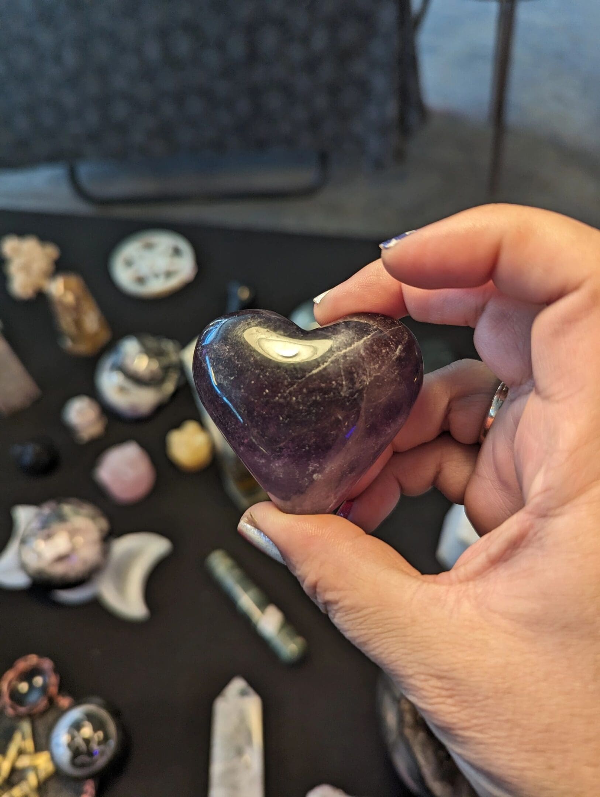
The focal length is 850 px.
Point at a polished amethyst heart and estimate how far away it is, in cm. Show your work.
Location: (307, 399)
Edge pixels: (197, 388), (410, 407)
Apparent size = √((410 − 197)² + (407 − 388)²) = 214 px
Actual size ≈ 5.5 cm
Distance from the camera = focal length × actual size ÷ apparent size = 850 × 5.5 ÷ 214 = 21.8 cm
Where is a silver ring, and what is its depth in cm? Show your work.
Location: (493, 410)
Edge pixels: (480, 442), (505, 383)
Apparent size = √((505 − 480)² + (442 − 383)²) = 64 px
Actual size ≈ 1.9 cm
Distance from the camera = focal length × actual size ÷ apparent size = 850 × 1.9 ÷ 64 = 25.2 cm
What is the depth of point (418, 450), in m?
0.269
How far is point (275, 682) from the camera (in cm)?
29.6
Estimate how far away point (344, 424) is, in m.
0.218
